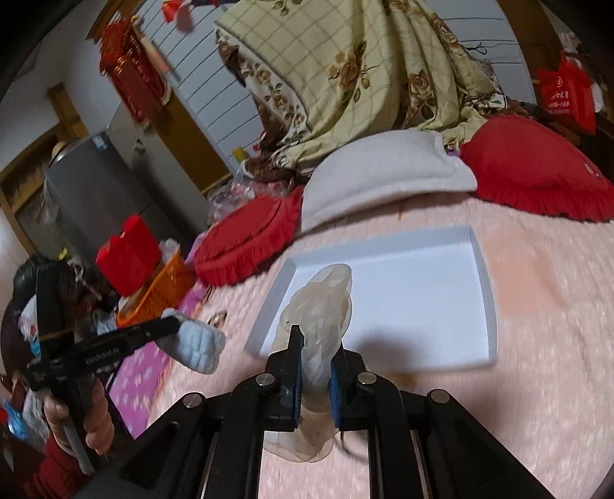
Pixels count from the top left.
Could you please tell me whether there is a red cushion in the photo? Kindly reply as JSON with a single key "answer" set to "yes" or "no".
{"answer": "yes"}
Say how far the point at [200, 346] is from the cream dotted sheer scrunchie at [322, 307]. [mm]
150
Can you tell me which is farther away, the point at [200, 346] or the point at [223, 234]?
point at [223, 234]
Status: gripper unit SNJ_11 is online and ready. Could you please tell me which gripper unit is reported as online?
The gripper unit reported as online is SNJ_11.
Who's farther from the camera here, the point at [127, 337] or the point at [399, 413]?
point at [127, 337]
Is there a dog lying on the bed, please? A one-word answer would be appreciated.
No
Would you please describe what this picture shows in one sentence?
A black gripper holds a sheer cream piece of fabric over a pink fuzzy bedspread with a shallow white tray, while cushions and a draped floral blanket sit behind and a hand holds another black device at the left.
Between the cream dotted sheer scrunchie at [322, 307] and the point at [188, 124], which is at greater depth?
point at [188, 124]
